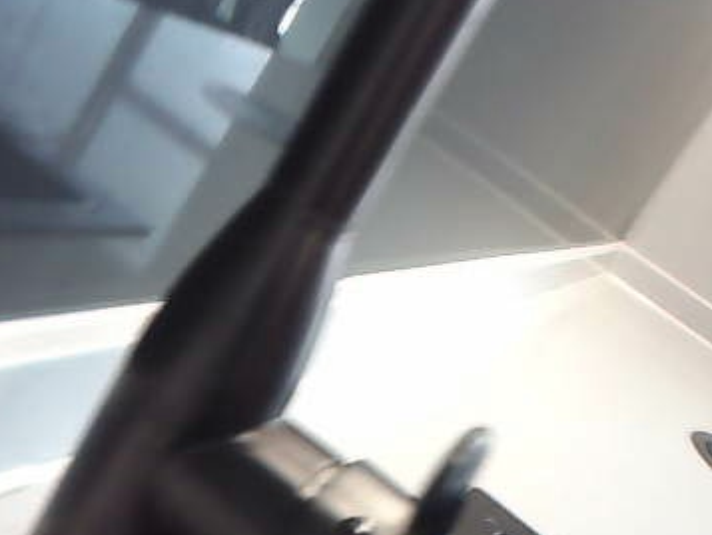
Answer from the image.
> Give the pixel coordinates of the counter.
(619, 410)
